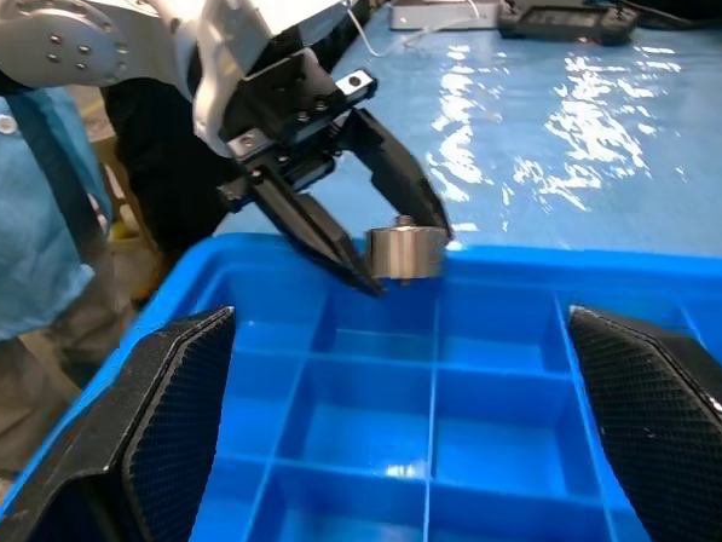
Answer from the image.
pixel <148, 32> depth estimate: 0.213 m
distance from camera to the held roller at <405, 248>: 0.200 m
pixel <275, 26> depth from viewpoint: 0.147 m
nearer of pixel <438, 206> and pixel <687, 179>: pixel <438, 206>
